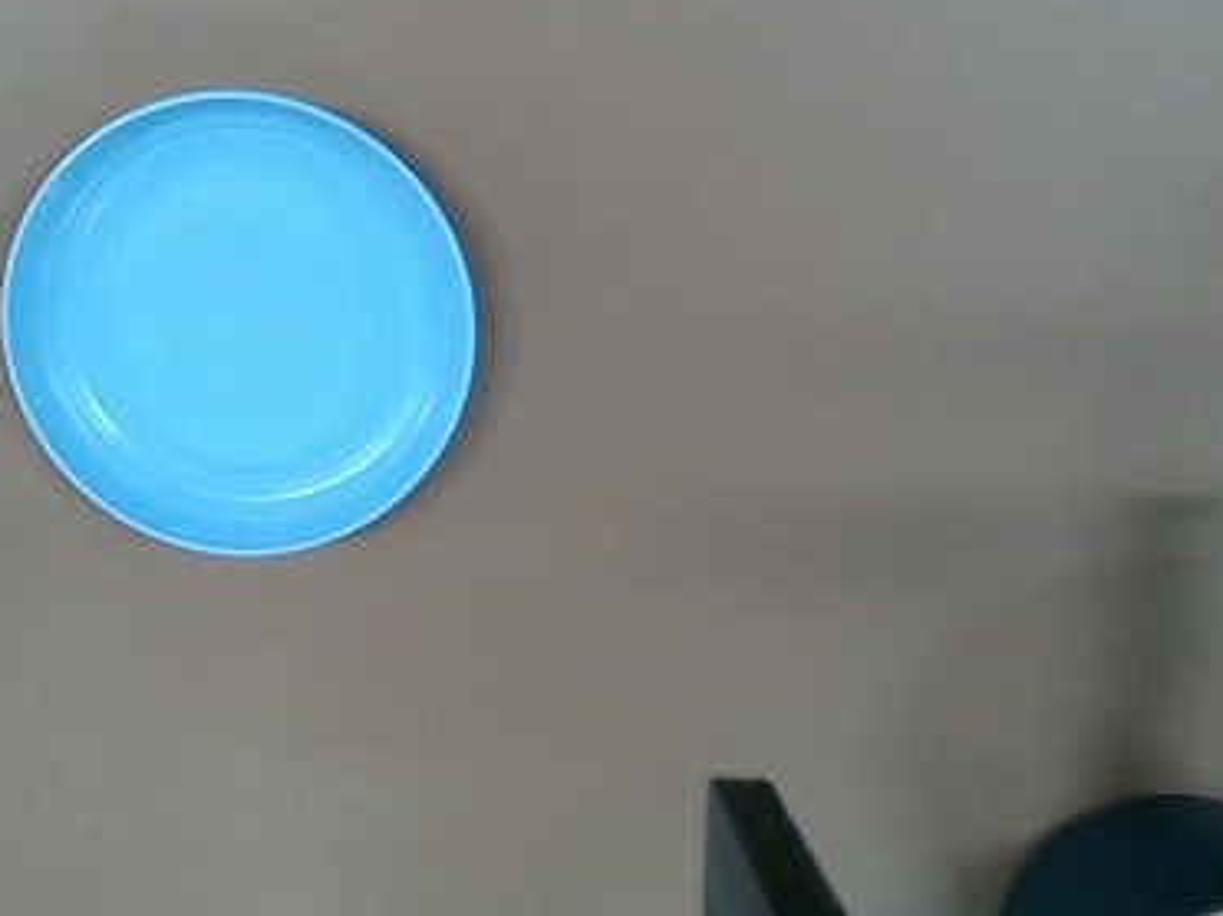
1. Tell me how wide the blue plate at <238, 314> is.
Approx. 20.0 cm.
